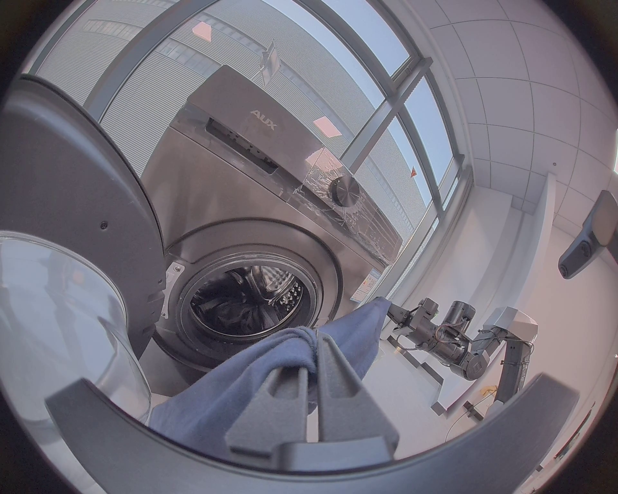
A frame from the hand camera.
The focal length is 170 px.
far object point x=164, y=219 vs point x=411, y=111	point x=411, y=111
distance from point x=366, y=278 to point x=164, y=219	18.4 in
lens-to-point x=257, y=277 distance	24.8 in
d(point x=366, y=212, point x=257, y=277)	18.7 in
